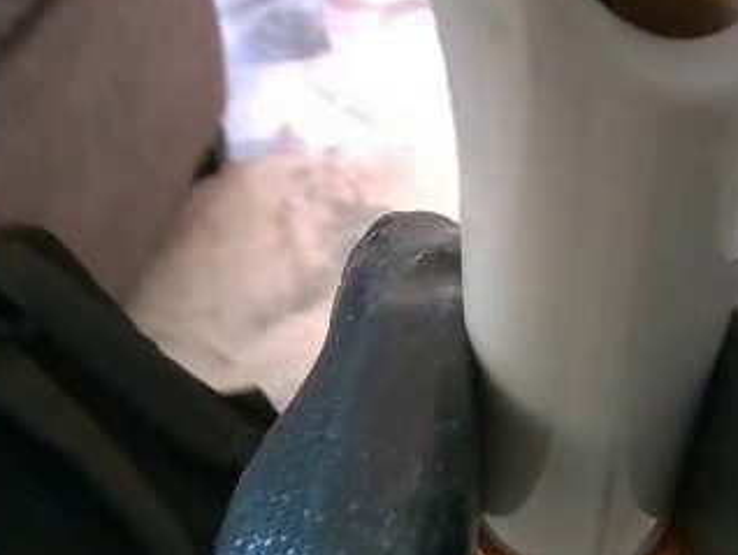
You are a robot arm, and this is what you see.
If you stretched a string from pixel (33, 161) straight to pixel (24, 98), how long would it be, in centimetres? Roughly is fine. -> roughly 6 centimetres
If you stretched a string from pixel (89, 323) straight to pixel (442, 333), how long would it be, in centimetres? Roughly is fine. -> roughly 93 centimetres
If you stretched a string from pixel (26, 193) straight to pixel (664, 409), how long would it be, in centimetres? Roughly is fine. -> roughly 102 centimetres
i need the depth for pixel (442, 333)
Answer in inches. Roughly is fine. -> roughly 3 inches
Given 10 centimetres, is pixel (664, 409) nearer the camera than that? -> yes
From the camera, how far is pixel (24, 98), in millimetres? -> roughly 1018 millimetres
